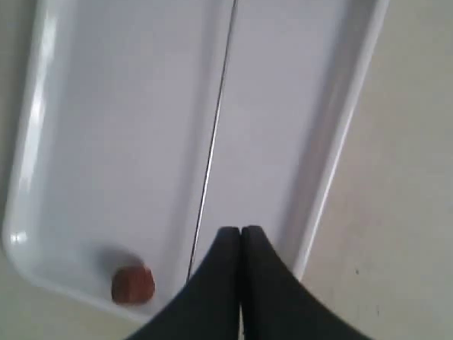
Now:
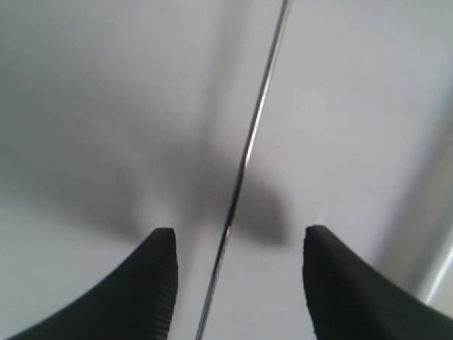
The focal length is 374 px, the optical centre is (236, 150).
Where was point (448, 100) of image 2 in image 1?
[337, 57]
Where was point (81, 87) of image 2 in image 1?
[145, 62]
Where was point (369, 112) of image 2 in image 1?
[296, 66]
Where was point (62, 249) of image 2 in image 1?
[133, 156]
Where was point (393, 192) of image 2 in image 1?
[314, 112]
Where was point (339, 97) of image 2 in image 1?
[279, 59]
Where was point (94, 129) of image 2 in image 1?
[151, 84]
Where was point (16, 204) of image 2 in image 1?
[109, 130]
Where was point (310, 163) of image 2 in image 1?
[267, 97]
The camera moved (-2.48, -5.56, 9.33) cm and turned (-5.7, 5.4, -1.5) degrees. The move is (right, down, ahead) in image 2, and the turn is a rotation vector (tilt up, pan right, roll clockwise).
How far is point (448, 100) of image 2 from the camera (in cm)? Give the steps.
Same point in image 1: (337, 57)
Lens distortion: small
Without the rotation = (337, 57) rotated by (5.7, -5.4, 1.5) degrees = (305, 21)
Disparity in x = 305 − 448 = -143 px
Pixels from centre = 305 − 236 = 69 px
Depth = (focal length × move right − pixels from centre × move ahead) / disparity = (374 × (-2.48) − 69 × 9.33) / (-143) = (-927.52 − 643.77) / (-143) = -1571.29 / (-143) = 11.0 cm
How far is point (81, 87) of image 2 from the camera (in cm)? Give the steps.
Same point in image 1: (145, 62)
Lens distortion: small
Without the rotation = (145, 62) rotated by (5.7, -5.4, 1.5) degrees = (106, 15)
Disparity in y = 15 − 87 = -72 px
Pixels from centre = 15 − 150 = -135 px
Depth = (focal length × move down − pixels from centre × move ahead) / disparity = (374 × (-5.56) − (-135) × 9.33) / (-72) = (-2079.44 − (-1259.55)) / (-72) = -819.89 / (-72) = 11.4 cm
